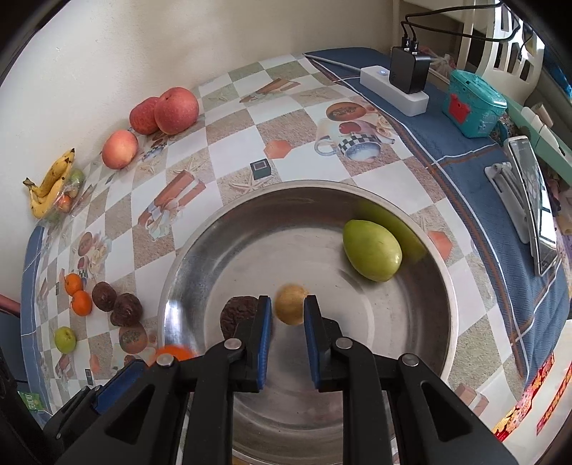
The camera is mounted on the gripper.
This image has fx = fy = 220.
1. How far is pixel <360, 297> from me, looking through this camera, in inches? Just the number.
6.6
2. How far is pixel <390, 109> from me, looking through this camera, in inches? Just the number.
9.6
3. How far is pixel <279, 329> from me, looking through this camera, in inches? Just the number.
6.7
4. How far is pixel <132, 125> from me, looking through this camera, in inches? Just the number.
11.4
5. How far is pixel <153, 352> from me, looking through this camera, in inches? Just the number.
7.0
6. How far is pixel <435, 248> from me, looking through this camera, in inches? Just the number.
5.4
